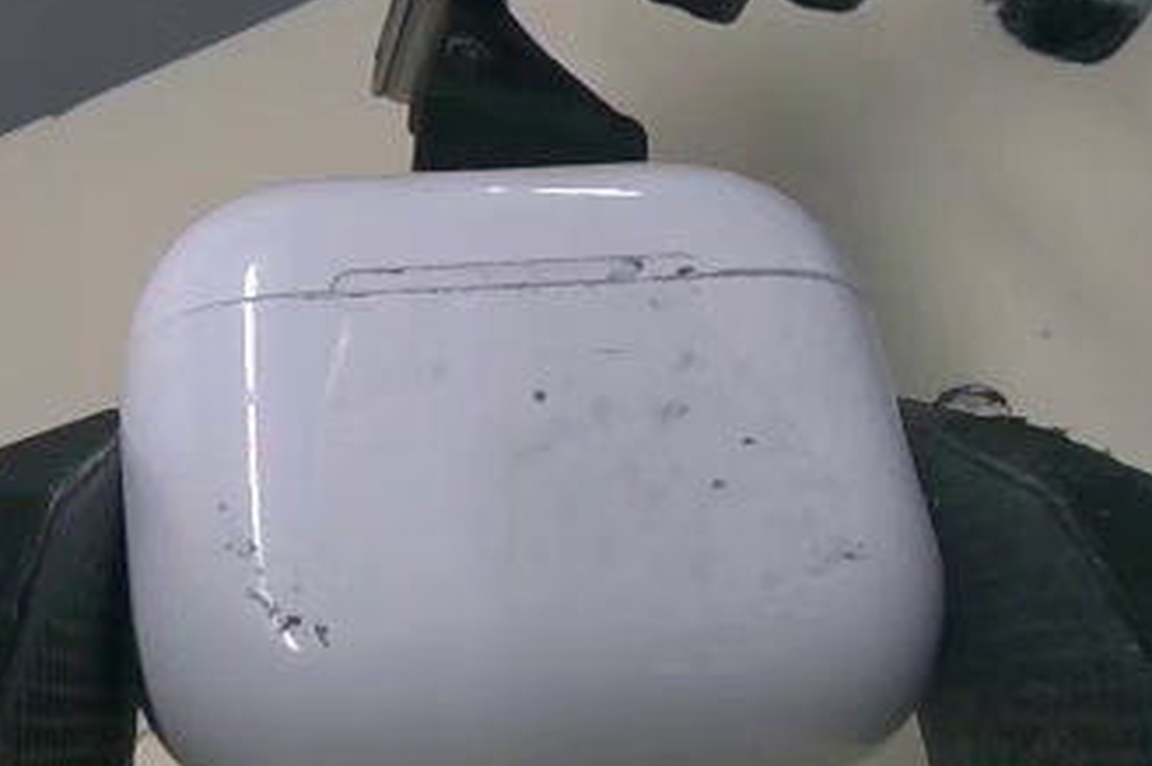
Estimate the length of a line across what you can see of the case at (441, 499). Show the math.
Actual size ≈ 4.8 cm
Opposite edges: (128, 522), (910, 467)
Apparent size = √((910 - 128)² + (522 - 467)²) = 784 px
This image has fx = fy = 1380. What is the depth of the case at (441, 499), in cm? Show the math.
Depth = focal length × actual size / apparent size = 1380 × 4.8 / 784 = 8.4 cm
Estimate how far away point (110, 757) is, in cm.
8.4
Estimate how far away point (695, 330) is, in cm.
8.8
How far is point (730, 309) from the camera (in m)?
0.089
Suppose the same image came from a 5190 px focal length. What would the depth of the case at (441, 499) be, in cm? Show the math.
Depth = focal length × actual size / apparent size = 5190 × 4.8 / 784 = 31.8 cm
